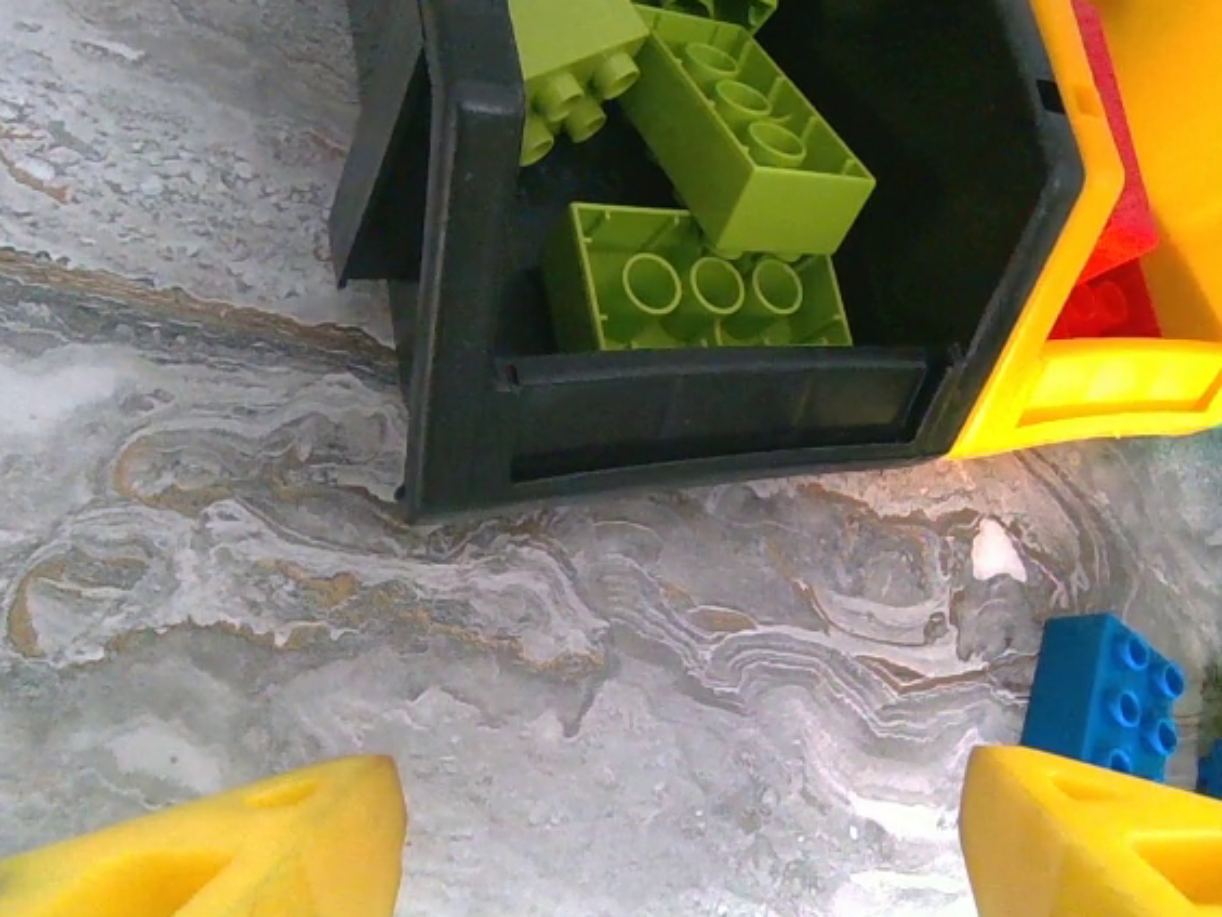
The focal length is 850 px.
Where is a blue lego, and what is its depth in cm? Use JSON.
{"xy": [1104, 695], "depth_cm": 21.5}
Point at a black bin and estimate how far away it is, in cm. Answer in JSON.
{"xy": [461, 284], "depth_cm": 10.9}
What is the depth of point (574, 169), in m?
0.193
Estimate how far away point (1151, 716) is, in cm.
22.1
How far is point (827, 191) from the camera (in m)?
0.169
